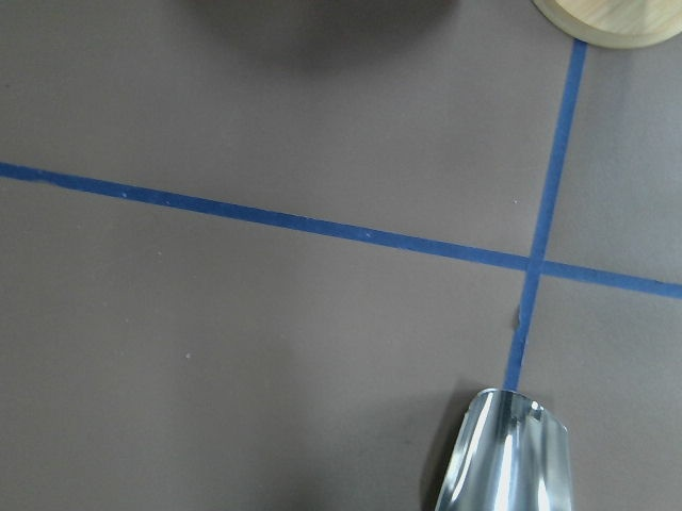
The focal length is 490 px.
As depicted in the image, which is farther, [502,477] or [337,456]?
[337,456]

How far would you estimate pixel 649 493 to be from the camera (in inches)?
13.63

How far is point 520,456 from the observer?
12.83 inches

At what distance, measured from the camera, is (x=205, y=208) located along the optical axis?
0.34 m

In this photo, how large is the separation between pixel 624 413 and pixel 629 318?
67 mm

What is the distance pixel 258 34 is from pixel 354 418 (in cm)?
27.3

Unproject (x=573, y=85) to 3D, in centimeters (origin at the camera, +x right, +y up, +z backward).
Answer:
(15.9, 11.6, -33.7)

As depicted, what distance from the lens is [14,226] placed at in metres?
0.34

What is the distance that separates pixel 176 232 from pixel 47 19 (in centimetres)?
17.0

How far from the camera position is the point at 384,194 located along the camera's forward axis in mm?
339

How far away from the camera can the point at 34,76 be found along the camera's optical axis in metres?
0.34

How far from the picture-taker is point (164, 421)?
0.34 m

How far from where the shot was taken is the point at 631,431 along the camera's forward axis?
0.34m

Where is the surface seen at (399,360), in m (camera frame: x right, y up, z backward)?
(0.039, -0.074, -0.343)

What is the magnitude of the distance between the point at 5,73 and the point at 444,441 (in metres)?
0.40

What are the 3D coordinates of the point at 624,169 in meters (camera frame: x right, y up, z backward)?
(0.195, 0.058, -0.339)

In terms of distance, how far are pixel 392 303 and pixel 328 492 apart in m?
0.14

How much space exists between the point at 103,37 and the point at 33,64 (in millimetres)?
52

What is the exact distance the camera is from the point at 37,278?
1.115 ft

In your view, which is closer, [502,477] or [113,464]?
[502,477]
